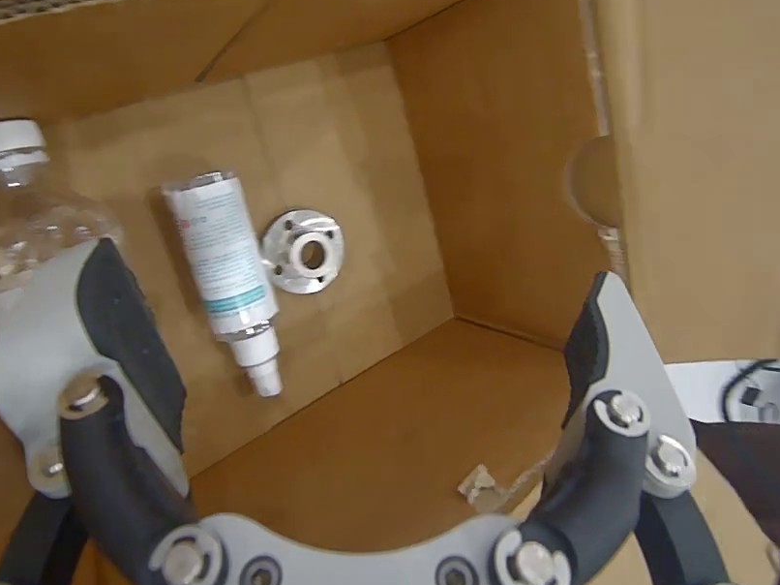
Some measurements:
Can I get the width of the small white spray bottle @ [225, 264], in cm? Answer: approximately 3.9 centimeters
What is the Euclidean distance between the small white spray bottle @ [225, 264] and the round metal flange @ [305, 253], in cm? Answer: approximately 6.9 centimeters
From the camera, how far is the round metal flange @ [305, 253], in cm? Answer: approximately 31.3 centimeters
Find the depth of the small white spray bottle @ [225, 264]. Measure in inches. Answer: approximately 10.1 inches
